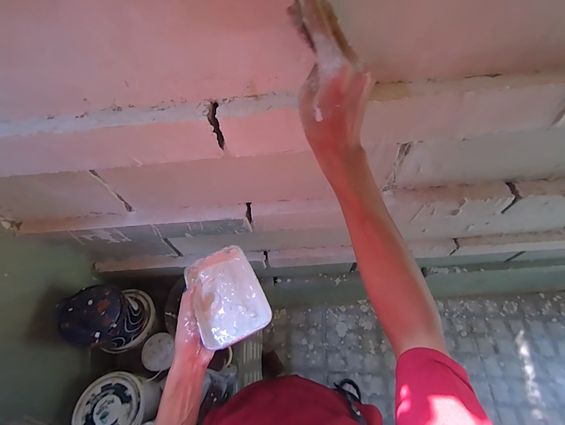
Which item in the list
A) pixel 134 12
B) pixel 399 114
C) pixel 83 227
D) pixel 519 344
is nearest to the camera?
pixel 134 12

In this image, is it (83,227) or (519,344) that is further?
(519,344)

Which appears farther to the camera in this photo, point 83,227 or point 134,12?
point 83,227

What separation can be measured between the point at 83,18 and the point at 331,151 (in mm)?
329

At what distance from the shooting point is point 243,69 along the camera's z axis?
357 mm

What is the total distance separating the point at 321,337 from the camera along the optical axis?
1.420m

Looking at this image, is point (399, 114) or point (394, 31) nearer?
point (394, 31)

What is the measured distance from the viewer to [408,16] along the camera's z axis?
0.309 metres

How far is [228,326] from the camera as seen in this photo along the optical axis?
0.437 m

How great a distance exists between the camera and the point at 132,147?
1.337 ft

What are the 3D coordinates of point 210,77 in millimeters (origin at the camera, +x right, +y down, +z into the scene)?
(-101, -189, 363)

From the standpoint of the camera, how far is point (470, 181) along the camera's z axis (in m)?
0.587

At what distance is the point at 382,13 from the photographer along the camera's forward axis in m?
0.306

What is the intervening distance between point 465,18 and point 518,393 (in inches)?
67.55

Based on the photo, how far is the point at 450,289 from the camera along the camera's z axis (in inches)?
54.19

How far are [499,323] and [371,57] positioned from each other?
1696mm

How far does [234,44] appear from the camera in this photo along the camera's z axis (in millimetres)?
328

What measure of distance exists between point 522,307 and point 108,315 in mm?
1968

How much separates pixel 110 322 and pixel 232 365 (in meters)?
0.446

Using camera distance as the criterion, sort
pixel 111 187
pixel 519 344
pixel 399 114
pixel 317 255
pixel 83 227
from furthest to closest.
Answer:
pixel 519 344, pixel 317 255, pixel 83 227, pixel 111 187, pixel 399 114

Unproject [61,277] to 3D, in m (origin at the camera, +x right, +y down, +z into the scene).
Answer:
(-0.608, 0.178, 0.714)

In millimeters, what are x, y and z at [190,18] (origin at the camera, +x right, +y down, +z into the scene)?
(-108, -227, 304)

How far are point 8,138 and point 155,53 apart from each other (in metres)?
0.259
